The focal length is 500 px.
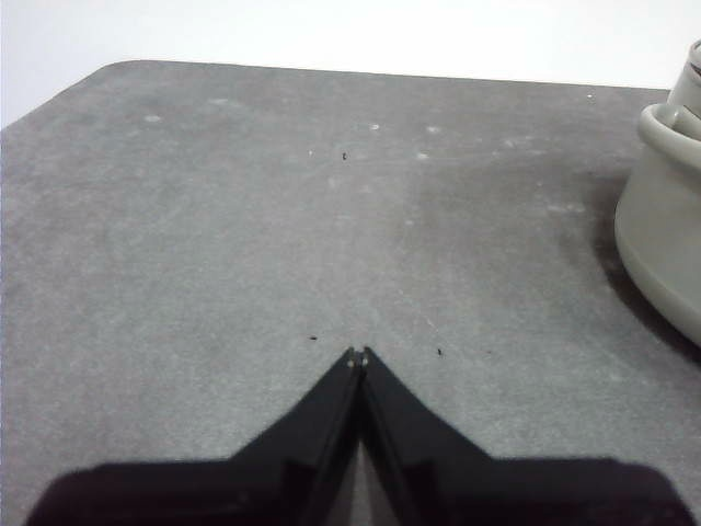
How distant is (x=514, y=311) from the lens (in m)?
0.311

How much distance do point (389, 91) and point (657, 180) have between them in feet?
1.362

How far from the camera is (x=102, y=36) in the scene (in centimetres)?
67.3

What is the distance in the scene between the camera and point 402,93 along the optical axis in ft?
2.069

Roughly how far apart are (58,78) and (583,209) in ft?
2.321

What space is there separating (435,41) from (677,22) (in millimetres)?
322

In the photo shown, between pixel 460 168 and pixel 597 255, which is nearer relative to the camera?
pixel 597 255

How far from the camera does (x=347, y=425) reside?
0.345ft

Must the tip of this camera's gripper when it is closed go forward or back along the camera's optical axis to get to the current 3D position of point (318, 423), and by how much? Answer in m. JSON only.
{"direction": "back", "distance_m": 0.043}

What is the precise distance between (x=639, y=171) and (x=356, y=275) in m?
0.188

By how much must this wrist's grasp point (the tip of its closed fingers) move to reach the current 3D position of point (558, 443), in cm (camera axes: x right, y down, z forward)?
(9.5, 5.9, 10.5)

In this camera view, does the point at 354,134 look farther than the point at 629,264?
Yes

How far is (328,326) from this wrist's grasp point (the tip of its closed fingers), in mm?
161

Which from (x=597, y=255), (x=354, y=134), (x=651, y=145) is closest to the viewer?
(x=651, y=145)

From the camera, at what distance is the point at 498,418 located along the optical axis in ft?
0.814

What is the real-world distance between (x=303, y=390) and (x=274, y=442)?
0.176 meters

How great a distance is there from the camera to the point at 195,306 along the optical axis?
0.301 m

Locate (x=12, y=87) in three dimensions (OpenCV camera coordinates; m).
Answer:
(-0.491, -0.251, 0.705)

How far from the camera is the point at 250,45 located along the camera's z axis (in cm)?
68.0

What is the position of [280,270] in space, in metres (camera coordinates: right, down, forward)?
(-0.052, 0.004, 0.332)

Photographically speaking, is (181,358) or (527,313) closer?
(181,358)

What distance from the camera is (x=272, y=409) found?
24.5 cm

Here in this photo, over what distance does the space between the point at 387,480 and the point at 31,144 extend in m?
0.510

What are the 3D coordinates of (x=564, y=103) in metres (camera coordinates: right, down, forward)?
(0.258, -0.201, 0.627)

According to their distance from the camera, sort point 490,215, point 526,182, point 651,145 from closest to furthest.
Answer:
point 651,145, point 490,215, point 526,182

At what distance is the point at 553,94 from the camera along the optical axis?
0.649m

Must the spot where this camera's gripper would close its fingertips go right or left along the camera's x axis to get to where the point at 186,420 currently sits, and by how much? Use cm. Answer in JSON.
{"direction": "left", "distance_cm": 8.2}
